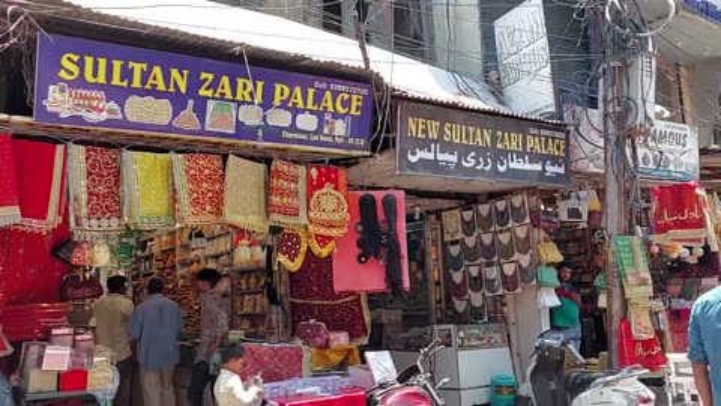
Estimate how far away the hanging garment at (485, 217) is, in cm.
871.9
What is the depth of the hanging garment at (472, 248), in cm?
885.2
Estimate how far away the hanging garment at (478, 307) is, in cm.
878.1
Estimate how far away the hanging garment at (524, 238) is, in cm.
828.9
